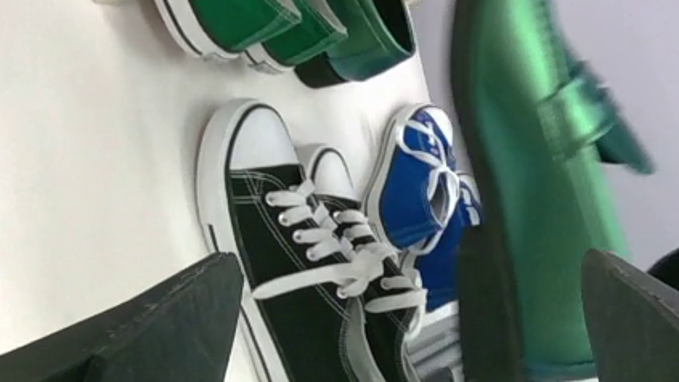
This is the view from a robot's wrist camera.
Prompt: A card covers exactly one half of the image, left or right. Which half must it be if the glossy dark green loafer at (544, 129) is hidden?
Response: right

Prompt: If the camera image were accidentally flipped horizontally once, which side of the gripper would the glossy dark green loafer be on, right or left?
Response: left

